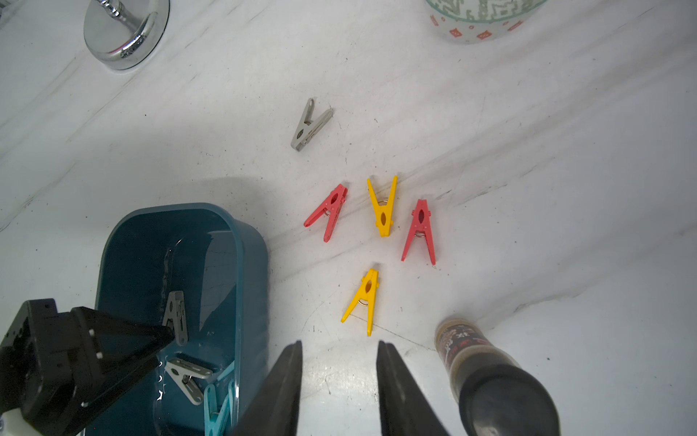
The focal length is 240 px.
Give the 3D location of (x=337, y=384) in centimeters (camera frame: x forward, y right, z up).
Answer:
(23.2, -0.4, -14.8)

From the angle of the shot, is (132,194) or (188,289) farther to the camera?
(132,194)

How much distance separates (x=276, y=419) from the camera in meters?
0.064

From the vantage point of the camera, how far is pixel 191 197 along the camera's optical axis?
308mm

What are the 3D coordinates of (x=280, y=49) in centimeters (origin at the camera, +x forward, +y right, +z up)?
(30.8, -7.6, 19.8)

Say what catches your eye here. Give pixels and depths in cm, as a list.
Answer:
- small dark bottle [468,350]: 14.7 cm

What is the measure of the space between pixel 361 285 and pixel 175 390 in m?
0.239

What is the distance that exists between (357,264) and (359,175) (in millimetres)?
86

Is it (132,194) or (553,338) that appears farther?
(132,194)

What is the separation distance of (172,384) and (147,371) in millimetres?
58

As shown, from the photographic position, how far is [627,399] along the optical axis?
0.596ft

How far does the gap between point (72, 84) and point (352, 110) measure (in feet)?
1.593

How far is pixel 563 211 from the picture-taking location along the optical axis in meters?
0.208

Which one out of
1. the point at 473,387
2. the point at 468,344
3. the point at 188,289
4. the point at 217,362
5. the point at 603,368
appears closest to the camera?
the point at 473,387

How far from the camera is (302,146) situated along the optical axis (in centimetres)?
27.8

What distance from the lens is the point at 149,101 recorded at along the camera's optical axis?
353 mm

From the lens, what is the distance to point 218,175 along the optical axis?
302 mm

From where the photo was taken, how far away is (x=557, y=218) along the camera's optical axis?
0.685 ft
